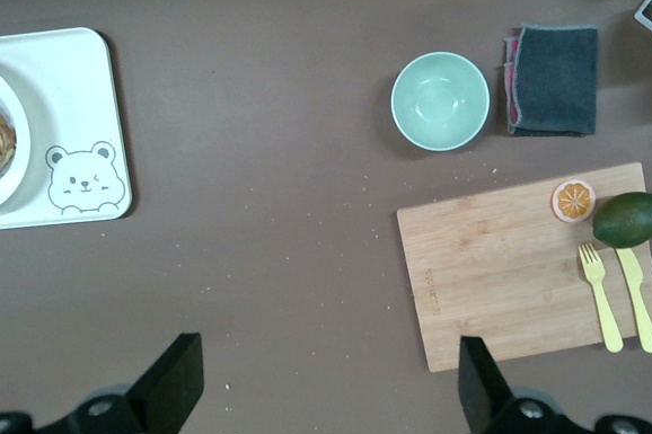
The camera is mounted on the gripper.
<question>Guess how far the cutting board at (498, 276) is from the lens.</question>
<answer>595 mm</answer>
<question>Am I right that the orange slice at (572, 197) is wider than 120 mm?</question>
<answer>no</answer>
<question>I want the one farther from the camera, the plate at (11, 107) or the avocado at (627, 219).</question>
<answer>the plate</answer>
